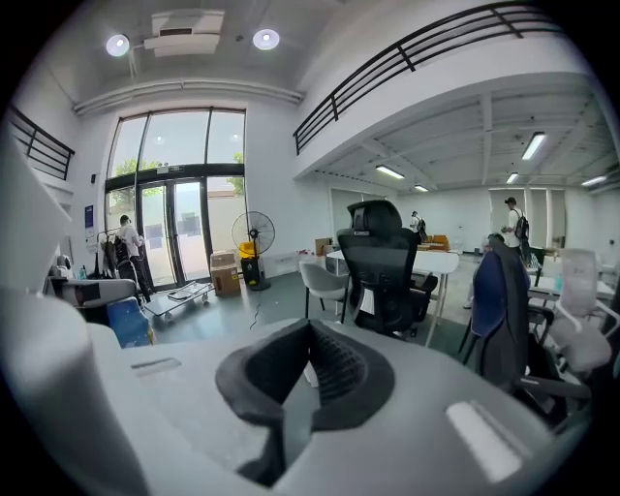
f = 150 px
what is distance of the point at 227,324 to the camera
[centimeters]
154.5 centimeters

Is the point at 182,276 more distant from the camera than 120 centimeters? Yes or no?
Yes

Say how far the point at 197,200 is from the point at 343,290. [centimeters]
350.9 centimeters

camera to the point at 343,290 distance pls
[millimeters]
1298 millimeters

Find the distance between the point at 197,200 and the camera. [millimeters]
2717 millimeters

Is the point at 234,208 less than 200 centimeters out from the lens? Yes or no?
No

